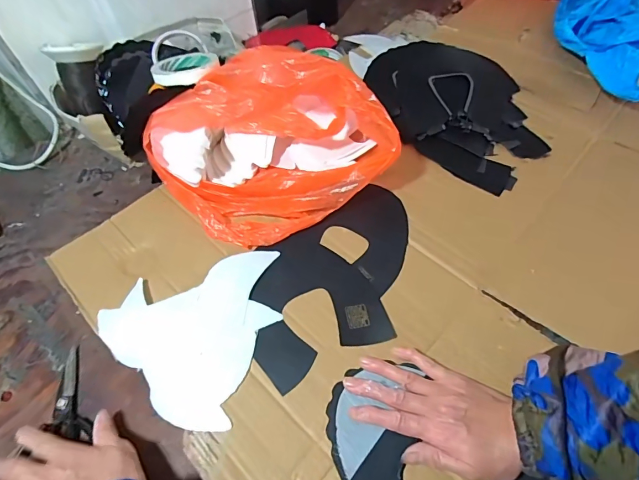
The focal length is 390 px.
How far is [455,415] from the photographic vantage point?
37.7 centimetres

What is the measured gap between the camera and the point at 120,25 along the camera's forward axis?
676mm

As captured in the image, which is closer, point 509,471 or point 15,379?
point 509,471

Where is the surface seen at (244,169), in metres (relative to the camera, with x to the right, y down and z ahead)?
(-0.112, -0.105, 0.578)

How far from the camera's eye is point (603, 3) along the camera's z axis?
0.717 metres

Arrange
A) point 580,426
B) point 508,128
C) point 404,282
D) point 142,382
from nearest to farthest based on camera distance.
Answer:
point 580,426 → point 142,382 → point 404,282 → point 508,128

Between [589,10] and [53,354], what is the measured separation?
3.348 feet

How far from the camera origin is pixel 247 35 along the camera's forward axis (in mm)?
865

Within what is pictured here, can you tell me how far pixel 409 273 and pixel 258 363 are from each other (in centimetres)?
21.9

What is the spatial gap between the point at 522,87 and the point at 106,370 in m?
0.773

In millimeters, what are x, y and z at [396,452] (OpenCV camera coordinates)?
(75, 208, 380)

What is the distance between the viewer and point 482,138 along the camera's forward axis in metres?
0.617

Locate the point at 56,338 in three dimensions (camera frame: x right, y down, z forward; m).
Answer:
(-0.322, 0.120, 0.474)

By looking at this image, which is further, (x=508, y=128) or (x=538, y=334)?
(x=508, y=128)

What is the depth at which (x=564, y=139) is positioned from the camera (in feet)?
2.050

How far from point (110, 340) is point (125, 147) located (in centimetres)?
30.1

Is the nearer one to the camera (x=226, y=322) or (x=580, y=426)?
(x=580, y=426)

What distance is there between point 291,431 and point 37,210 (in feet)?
1.675

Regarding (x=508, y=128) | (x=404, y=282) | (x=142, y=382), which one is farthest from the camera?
(x=508, y=128)

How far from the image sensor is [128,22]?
26.82 inches

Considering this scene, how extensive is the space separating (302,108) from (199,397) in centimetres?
44.5

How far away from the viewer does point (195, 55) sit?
0.630 meters

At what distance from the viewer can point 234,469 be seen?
380 mm
